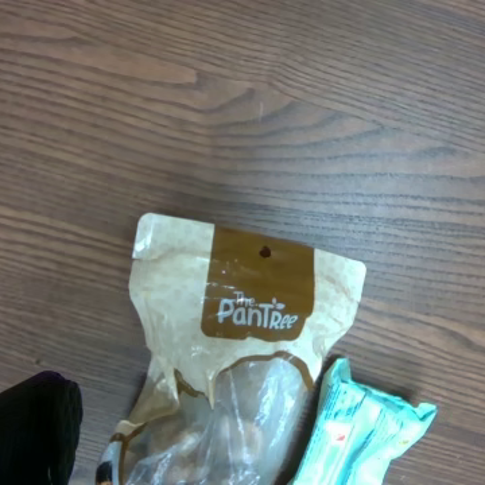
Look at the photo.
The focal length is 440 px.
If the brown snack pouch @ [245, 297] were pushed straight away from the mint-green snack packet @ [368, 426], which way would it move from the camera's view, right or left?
left
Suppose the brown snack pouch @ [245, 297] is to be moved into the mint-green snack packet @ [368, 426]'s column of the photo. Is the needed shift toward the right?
yes
